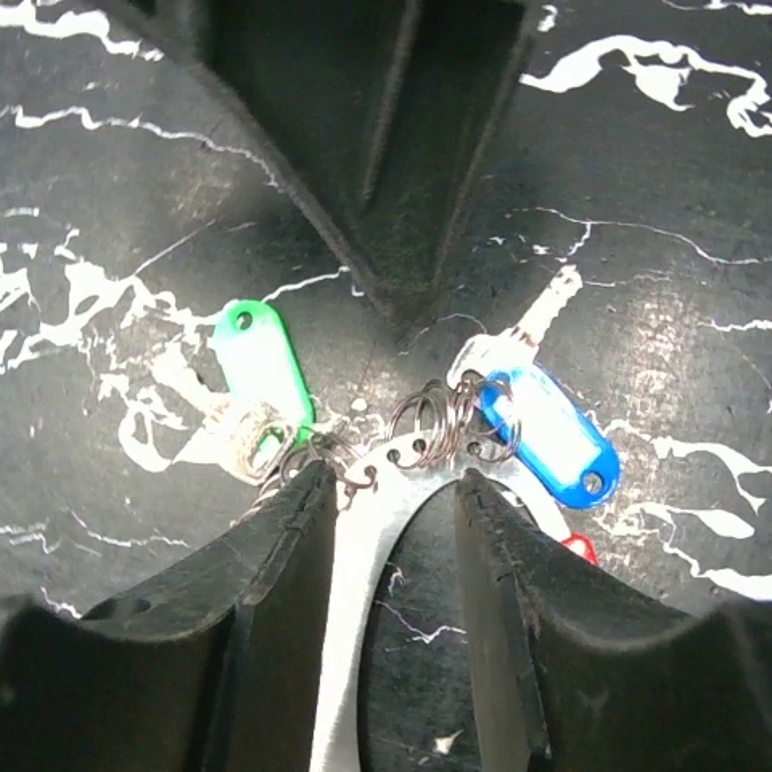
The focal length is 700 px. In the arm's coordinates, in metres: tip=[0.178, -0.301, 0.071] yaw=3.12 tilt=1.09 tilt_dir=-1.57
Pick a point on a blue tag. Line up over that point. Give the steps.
Blue tag: pixel (565, 451)
Going straight down, the gripper lands at: (405, 492)
Offset right in the image: about 0.046 m
Offset up in the image: about 0.012 m
Image right, in the arm's axes = (cos(yaw), sin(yaw)) = (cos(3.12), sin(3.12)) = (-1.000, 0.022)
Image up, in the arm's axes = (-sin(yaw), cos(yaw)) = (-0.022, -1.000)
Move = offset right * image right + offset up * image up = 0.046 * (-1.000, 0.022) + 0.012 * (-0.022, -1.000) = (-0.046, -0.011) m
Goal = tip + move = (0.178, -0.301) + (-0.046, -0.011) = (0.132, -0.312) m
Length of the move = sqrt((-0.046)^2 + (-0.011)^2) = 0.047 m
Lined up to begin with (within 0.02 m)? 0.047 >= 0.02, so no
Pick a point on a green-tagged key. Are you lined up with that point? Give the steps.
Green-tagged key: pixel (248, 341)
Going straight down, the gripper lands at: (405, 492)
Offset right in the image: about -0.048 m
Offset up in the image: about 0.046 m
Image right, in the arm's axes = (cos(yaw), sin(yaw)) = (cos(3.12), sin(3.12)) = (-1.000, 0.022)
Image up, in the arm's axes = (-sin(yaw), cos(yaw)) = (-0.022, -1.000)
Move = offset right * image right + offset up * image up = -0.048 * (-1.000, 0.022) + 0.046 * (-0.022, -1.000) = (0.047, -0.047) m
Goal = tip + move = (0.178, -0.301) + (0.047, -0.047) = (0.225, -0.348) m
Length of the move = sqrt(0.047^2 + (-0.047)^2) = 0.066 m
Lined up (within 0.02 m)? 0.066 >= 0.02, so no
